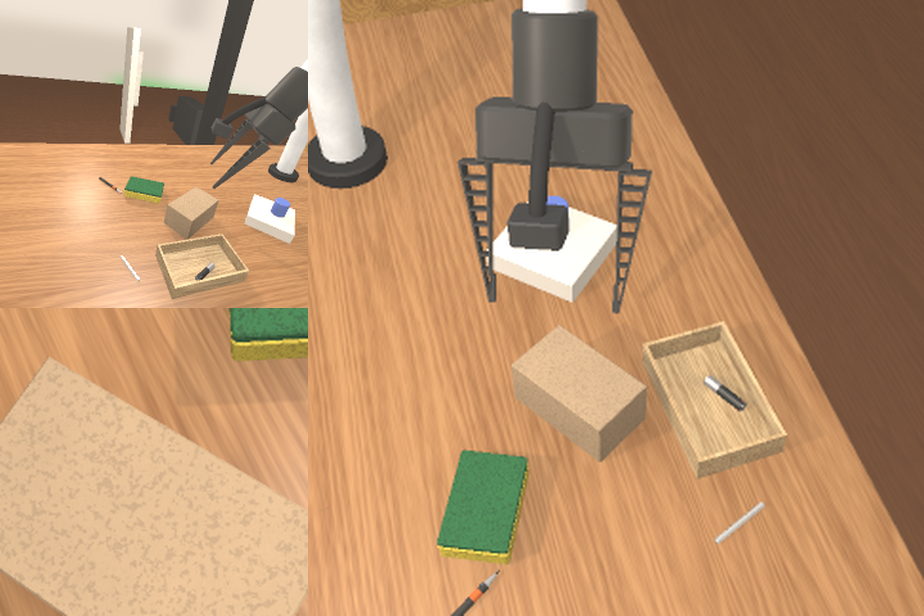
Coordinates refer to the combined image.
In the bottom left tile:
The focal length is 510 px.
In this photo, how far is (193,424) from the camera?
0.206m

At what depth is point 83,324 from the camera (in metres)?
0.223

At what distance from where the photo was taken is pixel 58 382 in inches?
6.39

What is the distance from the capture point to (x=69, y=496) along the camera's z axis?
0.504ft

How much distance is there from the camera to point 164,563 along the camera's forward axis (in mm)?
145

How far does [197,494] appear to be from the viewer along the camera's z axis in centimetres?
14.8

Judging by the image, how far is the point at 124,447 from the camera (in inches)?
6.08
